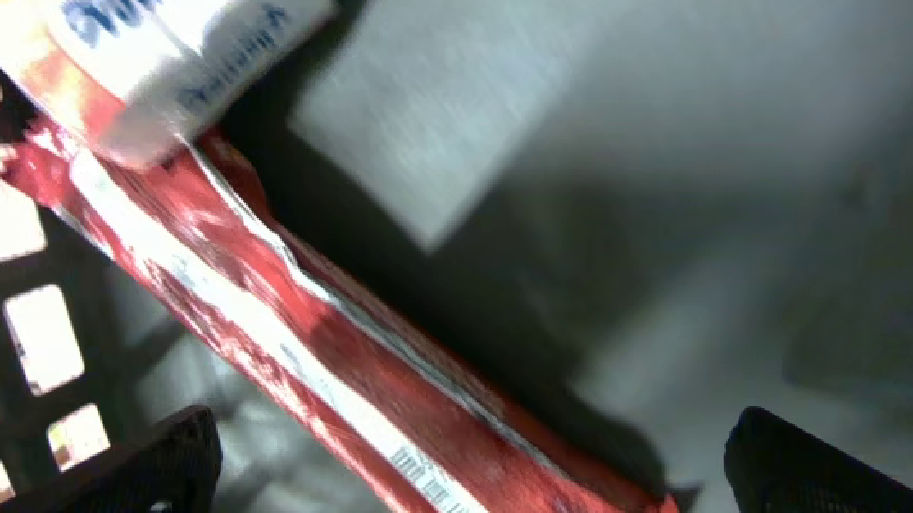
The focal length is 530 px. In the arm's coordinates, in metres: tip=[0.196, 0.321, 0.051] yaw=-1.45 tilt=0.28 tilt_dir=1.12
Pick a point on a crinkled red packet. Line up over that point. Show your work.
Crinkled red packet: pixel (476, 476)
Spot straight below the gripper: (488, 380)
Gap right in the picture ≈ -0.002 m
Gap up in the picture ≈ -0.021 m
Picture right, in the arm's axes = (cos(yaw), sin(yaw)) = (cos(-1.45), sin(-1.45)) = (0.121, -0.993)
Picture up, in the arm's axes = (-sin(yaw), cos(yaw)) = (0.993, 0.121)
Move = gap right * picture right + gap up * picture up = -0.002 * (0.121, -0.993) + (-0.021) * (0.993, 0.121) = (-0.021, -0.001) m
Target = tip + move = (0.196, 0.321) + (-0.021, -0.001) = (0.175, 0.320) m
Length of the move = sqrt((-0.021)^2 + (-0.001)^2) = 0.021 m
Already lined up (within 0.02 m)? 0.021 >= 0.02, so no
